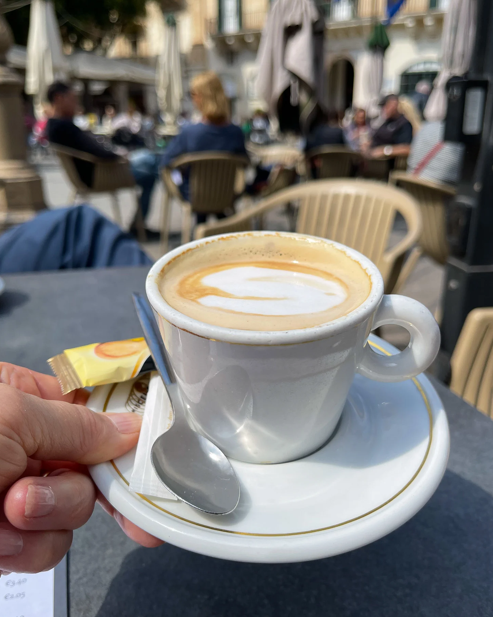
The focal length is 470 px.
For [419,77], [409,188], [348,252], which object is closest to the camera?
[348,252]

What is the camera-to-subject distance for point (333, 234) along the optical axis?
6.72ft

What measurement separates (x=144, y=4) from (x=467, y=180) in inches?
770

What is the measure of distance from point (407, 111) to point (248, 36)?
15.6m

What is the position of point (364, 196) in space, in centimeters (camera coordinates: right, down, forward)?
(50, -47, 198)

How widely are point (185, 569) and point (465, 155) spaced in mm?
2075

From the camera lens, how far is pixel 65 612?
0.46 metres

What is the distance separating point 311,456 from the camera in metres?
0.50

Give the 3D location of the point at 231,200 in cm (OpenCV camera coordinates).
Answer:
(-13, -92, 405)

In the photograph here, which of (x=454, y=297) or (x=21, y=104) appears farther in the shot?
(x=21, y=104)

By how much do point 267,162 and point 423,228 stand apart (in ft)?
11.0

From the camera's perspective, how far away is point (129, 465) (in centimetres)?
46

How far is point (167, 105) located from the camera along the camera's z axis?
884 cm

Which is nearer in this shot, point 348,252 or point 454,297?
point 348,252

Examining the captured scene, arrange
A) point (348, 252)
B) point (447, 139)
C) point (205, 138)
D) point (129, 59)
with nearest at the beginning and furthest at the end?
1. point (348, 252)
2. point (447, 139)
3. point (205, 138)
4. point (129, 59)

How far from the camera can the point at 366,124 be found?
950 cm

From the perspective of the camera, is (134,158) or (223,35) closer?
(134,158)

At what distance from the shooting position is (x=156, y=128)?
16630 millimetres

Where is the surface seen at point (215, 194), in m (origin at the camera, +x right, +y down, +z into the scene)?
(-0.26, -0.95, 3.94)

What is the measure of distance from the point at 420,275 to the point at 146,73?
14.8m

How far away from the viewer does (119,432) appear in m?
0.47

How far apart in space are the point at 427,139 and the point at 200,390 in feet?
11.0

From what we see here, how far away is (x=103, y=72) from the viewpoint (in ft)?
46.1
